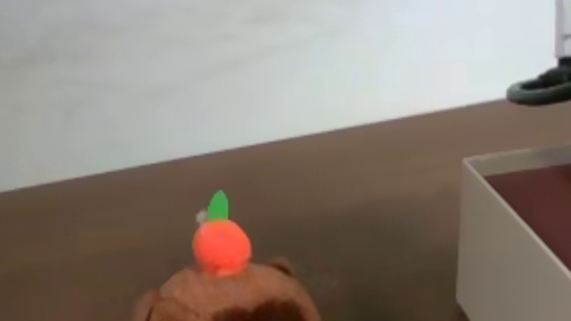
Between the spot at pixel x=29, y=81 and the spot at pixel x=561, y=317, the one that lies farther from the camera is the spot at pixel x=29, y=81.
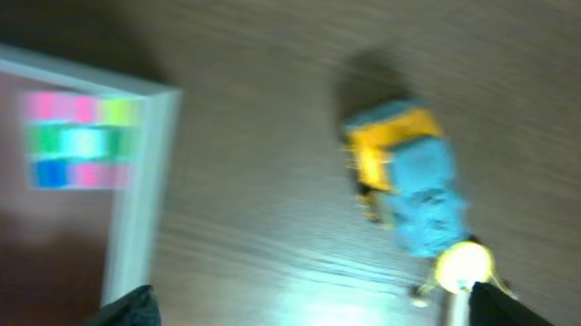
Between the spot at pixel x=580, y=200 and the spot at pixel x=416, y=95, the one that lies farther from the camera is the spot at pixel x=580, y=200.
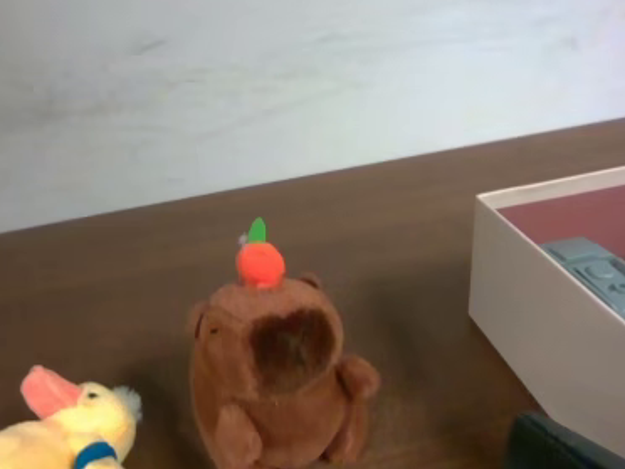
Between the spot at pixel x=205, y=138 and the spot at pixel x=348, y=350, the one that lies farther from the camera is the spot at pixel x=205, y=138.
